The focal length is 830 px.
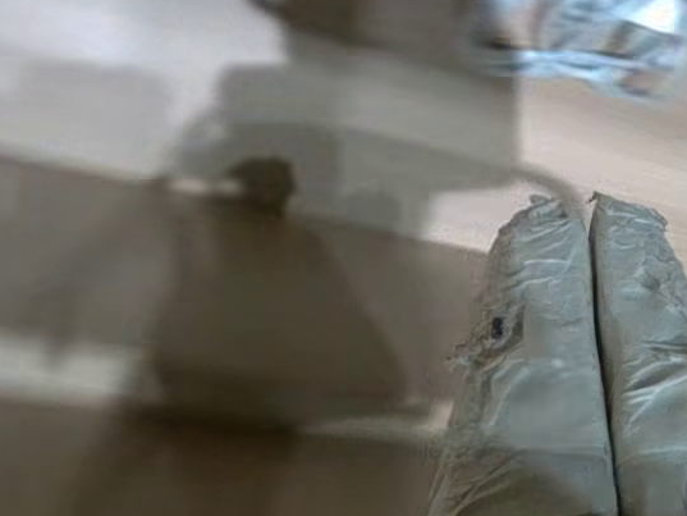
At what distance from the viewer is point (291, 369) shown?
11.39 inches

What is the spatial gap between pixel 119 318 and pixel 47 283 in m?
0.03

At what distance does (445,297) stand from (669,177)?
0.12 meters

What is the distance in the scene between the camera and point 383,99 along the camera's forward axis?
33.3 cm

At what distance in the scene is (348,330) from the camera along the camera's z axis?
310 mm

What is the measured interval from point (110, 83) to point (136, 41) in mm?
19

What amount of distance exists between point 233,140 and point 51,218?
7.0 centimetres

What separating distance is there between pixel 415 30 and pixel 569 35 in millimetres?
61

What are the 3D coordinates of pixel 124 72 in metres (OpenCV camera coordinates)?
(-0.077, -0.068, 0.326)

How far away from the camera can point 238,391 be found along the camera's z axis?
281 millimetres

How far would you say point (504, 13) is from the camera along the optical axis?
318 millimetres

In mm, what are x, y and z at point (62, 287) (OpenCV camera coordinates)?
(-91, 10, 297)

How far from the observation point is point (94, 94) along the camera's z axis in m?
0.33

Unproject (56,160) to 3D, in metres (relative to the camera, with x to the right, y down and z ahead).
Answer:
(-0.105, -0.036, 0.342)

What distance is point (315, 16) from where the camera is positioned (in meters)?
0.32

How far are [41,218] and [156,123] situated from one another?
5.4cm

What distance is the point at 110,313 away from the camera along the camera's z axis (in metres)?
0.29

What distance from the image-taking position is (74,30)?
1.046 feet
